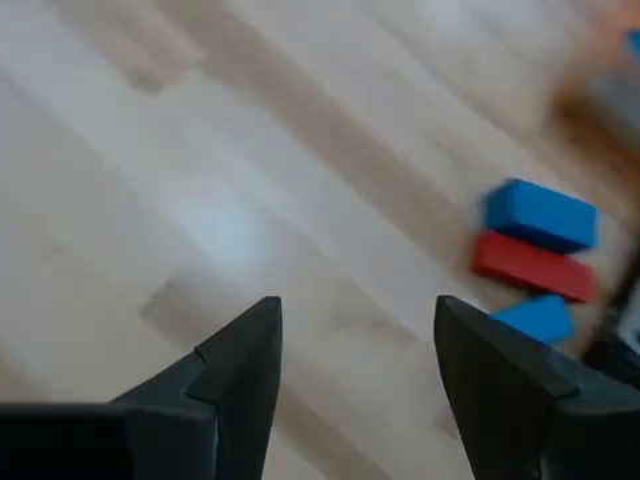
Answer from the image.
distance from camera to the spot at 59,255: 21 centimeters
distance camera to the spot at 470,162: 28 centimeters
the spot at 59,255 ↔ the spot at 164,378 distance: 17 centimeters
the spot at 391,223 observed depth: 26 centimeters
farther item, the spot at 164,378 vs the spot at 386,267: The spot at 386,267
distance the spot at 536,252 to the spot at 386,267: 9 centimeters
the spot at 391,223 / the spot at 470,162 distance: 7 centimeters
